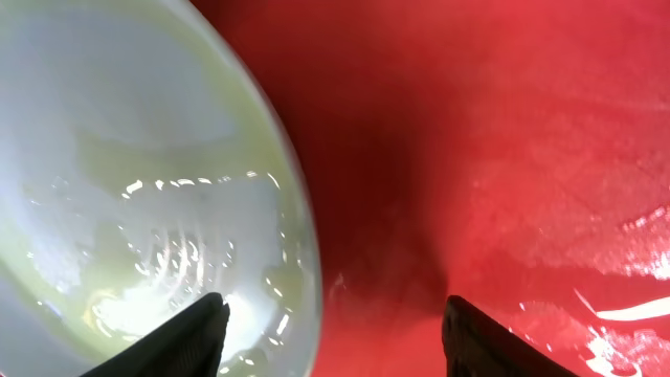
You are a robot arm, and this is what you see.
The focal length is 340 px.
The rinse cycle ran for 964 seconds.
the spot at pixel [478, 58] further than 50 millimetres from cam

yes

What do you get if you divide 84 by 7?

84 divided by 7 is 12.

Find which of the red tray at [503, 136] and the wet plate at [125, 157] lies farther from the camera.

the wet plate

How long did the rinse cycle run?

The rinse cycle ran for 964 seconds.

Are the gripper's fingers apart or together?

The gripper is open, with its two fingers apart.

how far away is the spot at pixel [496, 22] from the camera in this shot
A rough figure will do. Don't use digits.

seventy-five millimetres

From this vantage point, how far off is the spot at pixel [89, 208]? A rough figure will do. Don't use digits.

one hundred sixteen millimetres

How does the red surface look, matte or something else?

Shiny, with bright reflections

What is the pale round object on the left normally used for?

Serving or holding food

